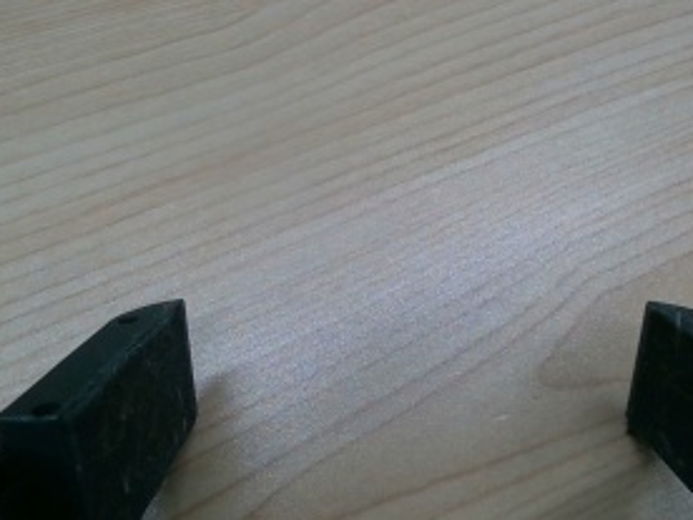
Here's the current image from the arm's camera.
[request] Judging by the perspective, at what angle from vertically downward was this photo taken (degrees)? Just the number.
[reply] 32
